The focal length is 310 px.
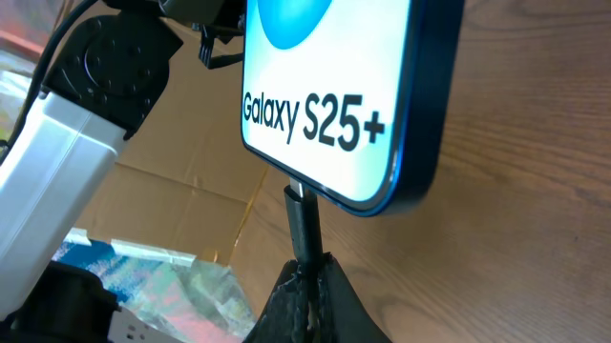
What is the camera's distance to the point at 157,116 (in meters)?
0.83

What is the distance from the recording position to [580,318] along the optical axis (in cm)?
27.0

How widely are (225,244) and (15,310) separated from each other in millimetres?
746

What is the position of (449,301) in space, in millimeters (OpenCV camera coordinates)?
(176, 158, 369)

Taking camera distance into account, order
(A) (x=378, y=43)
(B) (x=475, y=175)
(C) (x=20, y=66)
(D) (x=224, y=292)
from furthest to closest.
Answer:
(D) (x=224, y=292) → (C) (x=20, y=66) → (B) (x=475, y=175) → (A) (x=378, y=43)

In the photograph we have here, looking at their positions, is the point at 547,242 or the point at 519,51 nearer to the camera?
the point at 547,242

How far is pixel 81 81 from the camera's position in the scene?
0.604 feet

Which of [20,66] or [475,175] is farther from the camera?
[20,66]

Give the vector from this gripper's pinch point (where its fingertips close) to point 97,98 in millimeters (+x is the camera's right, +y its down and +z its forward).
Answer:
(-127, -80, 96)

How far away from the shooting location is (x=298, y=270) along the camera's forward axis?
0.289 feet

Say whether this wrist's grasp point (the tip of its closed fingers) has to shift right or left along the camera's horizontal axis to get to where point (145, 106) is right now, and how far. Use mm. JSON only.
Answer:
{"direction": "left", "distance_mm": 103}

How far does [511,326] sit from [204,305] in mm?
901

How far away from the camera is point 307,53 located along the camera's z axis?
6.4 centimetres

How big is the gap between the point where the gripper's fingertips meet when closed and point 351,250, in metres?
0.46

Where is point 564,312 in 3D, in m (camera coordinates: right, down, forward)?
(0.239, 0.130, 0.280)

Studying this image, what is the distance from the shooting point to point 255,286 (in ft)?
2.57

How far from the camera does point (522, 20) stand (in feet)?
1.36

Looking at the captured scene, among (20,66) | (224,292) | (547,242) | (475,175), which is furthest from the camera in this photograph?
(224,292)

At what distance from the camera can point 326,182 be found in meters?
0.06

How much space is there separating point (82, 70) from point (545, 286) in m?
0.42

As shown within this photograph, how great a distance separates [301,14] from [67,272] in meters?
0.35

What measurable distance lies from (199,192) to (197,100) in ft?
0.88

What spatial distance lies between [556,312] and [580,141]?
0.17 m

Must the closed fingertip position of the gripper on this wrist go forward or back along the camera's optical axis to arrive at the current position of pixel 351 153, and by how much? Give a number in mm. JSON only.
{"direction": "back", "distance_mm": 41}

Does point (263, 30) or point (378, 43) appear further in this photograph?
point (263, 30)

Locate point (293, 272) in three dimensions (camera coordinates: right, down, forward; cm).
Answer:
(-0.2, 2.8, 8.4)

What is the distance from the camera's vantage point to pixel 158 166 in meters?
0.86
